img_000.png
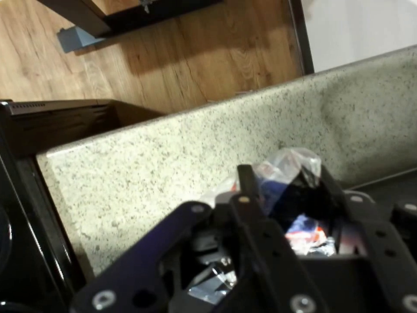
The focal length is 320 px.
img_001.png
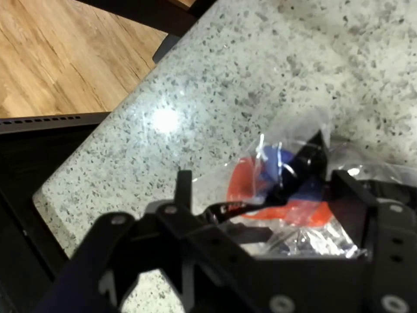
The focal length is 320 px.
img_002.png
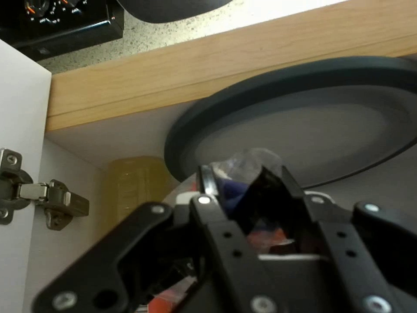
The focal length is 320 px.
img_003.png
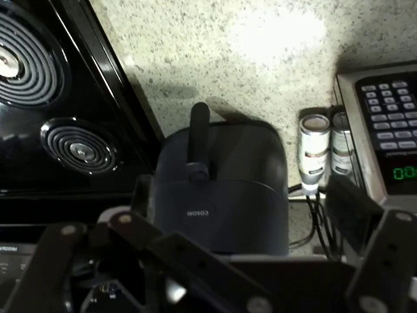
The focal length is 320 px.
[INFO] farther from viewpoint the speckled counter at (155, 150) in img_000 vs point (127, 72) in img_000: point (127, 72) in img_000
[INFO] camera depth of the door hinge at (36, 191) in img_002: 27 cm
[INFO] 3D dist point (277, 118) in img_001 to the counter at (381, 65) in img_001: 6 cm
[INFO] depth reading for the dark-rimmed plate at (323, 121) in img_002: 31 cm
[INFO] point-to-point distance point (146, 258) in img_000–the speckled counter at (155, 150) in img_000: 52 cm
